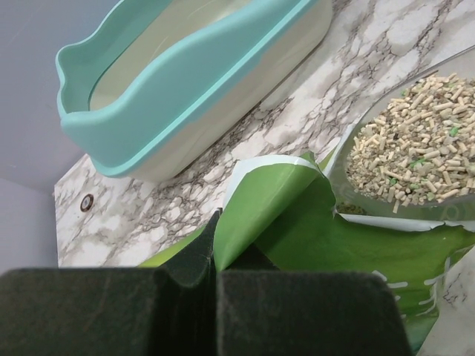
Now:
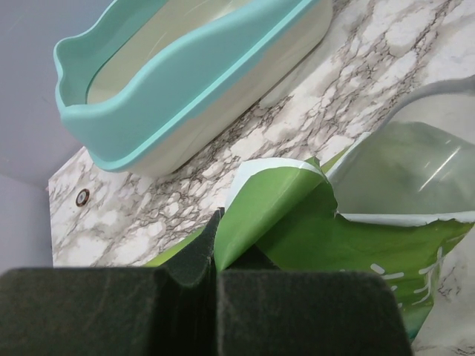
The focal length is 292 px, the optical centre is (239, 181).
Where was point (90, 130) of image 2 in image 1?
[90, 137]
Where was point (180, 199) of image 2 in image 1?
[182, 203]
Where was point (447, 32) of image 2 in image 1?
[450, 29]
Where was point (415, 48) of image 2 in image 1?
[417, 46]
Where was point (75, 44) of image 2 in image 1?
[77, 51]
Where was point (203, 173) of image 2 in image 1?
[204, 178]
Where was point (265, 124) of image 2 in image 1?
[265, 127]
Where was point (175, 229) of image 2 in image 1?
[177, 234]
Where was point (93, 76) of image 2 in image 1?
[96, 82]
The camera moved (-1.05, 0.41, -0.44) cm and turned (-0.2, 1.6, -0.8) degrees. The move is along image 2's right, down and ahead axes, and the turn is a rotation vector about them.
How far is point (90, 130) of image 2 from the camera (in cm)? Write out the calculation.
Match in image 1: (90, 137)
Lens distortion: small
With the camera's turn undone = (90, 137) rotated by (0.2, -1.6, 0.8) degrees = (80, 133)
Shift in x = 80 - 90 = -10 px
Pixels from centre = 80 - 239 = -159 px
Depth = (focal length * move right - pixels from centre * move ahead) / shift = (292 * (-1.05) - (-159) * (-0.44)) / (-10) = (-306.6 - 69.96) / (-10) = -376.56 / (-10) = 37.7 cm
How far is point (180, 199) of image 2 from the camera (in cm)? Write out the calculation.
Match in image 1: (182, 203)
Lens distortion: small
With the camera's turn undone = (182, 203) rotated by (0.2, -1.6, 0.8) degrees = (173, 201)
Shift in x = 173 - 180 = -7 px, too small to triangulate
Depth ≈ 46.9 cm
